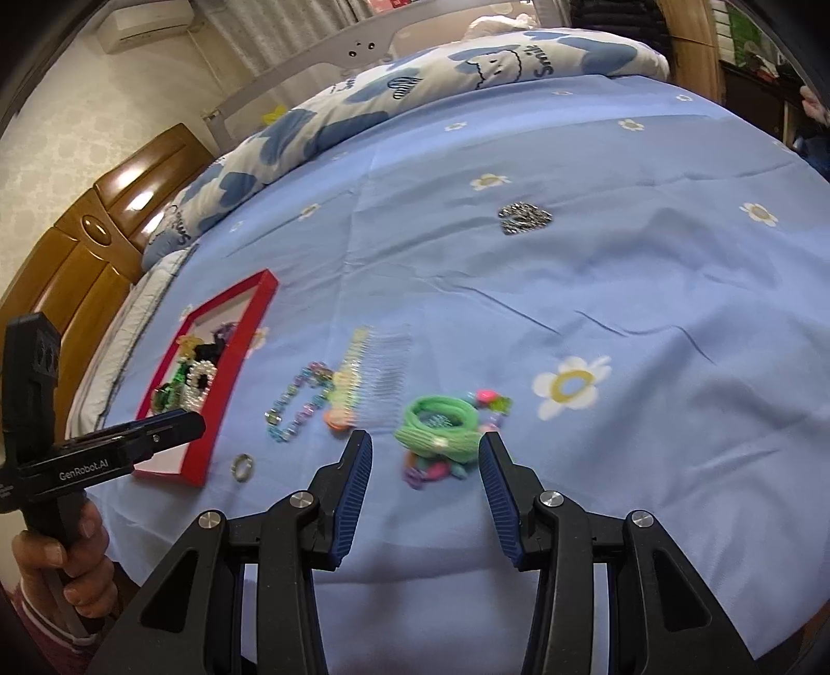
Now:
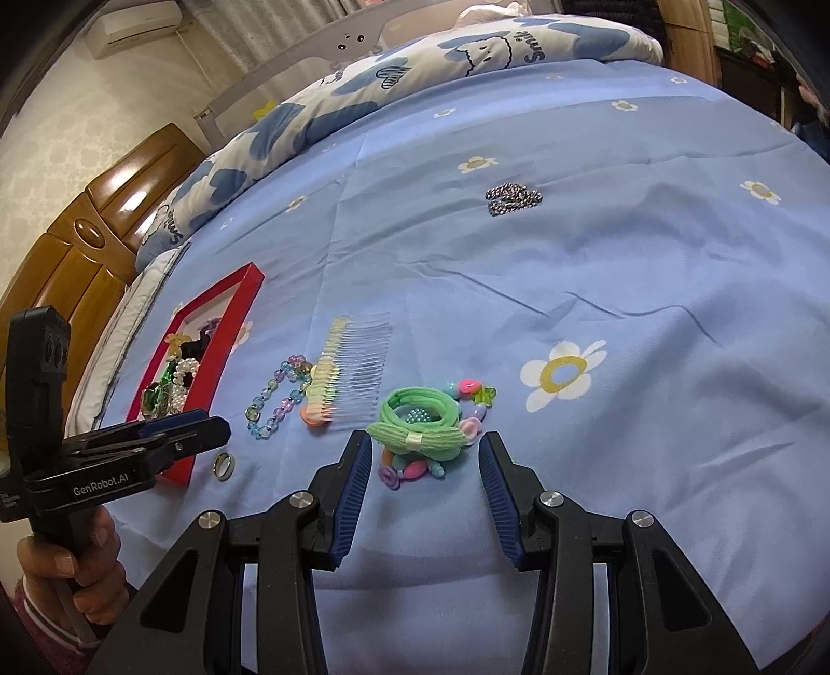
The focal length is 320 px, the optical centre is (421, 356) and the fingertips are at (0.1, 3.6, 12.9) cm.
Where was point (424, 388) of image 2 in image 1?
[445, 396]
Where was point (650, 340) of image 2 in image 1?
[649, 358]
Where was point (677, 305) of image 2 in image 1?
[675, 326]
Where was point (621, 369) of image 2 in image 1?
[623, 383]
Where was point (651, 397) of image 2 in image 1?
[650, 408]
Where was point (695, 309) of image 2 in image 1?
[691, 330]
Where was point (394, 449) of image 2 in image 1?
[418, 451]
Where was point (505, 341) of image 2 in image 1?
[520, 356]
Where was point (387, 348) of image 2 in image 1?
[407, 358]
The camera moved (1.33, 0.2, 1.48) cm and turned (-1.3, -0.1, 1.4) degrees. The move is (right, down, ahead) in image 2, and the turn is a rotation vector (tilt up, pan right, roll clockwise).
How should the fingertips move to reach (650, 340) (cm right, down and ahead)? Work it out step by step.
Match in image 1: (649, 358)
Lens distortion: too large to triangulate
Estimated depth ≈ 12.4 cm
Right of the camera ≈ 10.9 cm
Down from the camera ≈ -0.8 cm
Offset = (right, down, depth) - fingertips = (10.9, -0.8, 12.4) - (0.1, 3.6, 12.9) = (10.8, -4.4, -0.5) cm
Is that point where the fingertips would close? no
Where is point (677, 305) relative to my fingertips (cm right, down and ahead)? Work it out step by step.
Match in image 1: (675, 326)
Lens distortion: too large to triangulate
Estimated depth ≈ 12.2 cm
Right of the camera ≈ 13.0 cm
Down from the camera ≈ -2.6 cm
Offset = (right, down, depth) - fingertips = (13.0, -2.6, 12.2) - (0.1, 3.6, 12.9) = (12.9, -6.2, -0.7) cm
Is that point where the fingertips would close? no
